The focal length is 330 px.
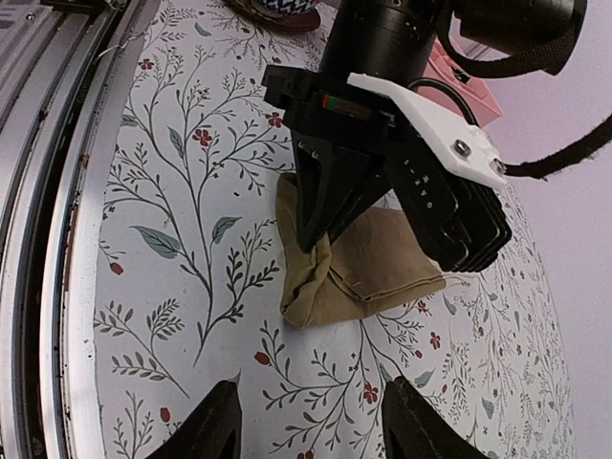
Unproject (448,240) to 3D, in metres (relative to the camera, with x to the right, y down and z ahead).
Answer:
(0.044, 0.004, 0.095)

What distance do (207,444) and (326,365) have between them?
161 millimetres

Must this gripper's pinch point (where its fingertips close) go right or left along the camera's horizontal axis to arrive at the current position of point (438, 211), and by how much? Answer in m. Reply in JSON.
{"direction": "right", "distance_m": 0.041}

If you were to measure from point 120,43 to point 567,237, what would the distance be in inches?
29.70

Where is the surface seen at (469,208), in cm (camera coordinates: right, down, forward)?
(5.1, -0.6, 9.3)

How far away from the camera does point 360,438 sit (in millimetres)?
199

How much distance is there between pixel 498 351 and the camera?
33.2 cm

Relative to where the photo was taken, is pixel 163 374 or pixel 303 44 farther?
pixel 303 44

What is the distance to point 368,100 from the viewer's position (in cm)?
13.9

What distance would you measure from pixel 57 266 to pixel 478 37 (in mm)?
266

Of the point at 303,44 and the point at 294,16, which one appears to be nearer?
the point at 294,16

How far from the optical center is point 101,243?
167 millimetres

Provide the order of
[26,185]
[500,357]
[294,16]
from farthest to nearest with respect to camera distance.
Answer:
1. [294,16]
2. [500,357]
3. [26,185]

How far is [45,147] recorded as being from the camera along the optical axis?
164 millimetres

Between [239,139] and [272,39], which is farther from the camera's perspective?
[272,39]

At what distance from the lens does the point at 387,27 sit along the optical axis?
136mm

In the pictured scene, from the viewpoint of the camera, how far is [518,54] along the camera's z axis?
11.7 cm

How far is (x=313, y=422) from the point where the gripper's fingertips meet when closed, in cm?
12.1

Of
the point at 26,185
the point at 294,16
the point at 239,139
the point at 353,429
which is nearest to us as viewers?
the point at 26,185

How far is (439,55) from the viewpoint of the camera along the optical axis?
18.63 inches

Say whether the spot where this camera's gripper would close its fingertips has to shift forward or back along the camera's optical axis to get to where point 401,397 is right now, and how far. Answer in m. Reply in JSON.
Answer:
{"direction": "back", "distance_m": 0.017}

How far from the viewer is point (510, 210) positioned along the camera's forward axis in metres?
0.53

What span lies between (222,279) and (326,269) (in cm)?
6.6

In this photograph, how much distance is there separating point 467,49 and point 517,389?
0.76m

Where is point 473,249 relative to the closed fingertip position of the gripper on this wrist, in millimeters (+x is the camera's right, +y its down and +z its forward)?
(52, -45, 1)

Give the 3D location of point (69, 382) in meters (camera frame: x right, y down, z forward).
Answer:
(-0.126, 0.082, 0.126)

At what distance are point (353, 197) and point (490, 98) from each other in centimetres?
51.6
